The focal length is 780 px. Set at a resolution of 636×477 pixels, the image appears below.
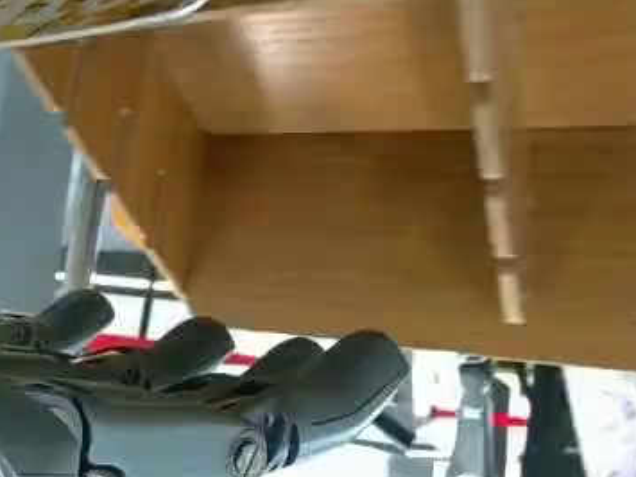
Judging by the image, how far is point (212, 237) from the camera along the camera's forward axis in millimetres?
271

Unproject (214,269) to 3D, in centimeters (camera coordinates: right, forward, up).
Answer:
(-3.6, 26.8, -1.1)

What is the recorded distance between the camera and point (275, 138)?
0.27 m

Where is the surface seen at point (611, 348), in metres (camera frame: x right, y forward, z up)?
(0.074, 0.221, -0.028)

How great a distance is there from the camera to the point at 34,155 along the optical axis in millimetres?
1137

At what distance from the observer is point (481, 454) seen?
1802 mm

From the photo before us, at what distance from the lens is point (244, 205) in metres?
0.27

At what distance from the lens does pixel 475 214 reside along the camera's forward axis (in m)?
0.24

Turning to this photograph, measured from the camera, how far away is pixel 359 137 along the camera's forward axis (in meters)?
0.26

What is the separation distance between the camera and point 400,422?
11.312 ft

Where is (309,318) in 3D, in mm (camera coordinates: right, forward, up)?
(-4, 254, -25)

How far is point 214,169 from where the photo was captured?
277mm
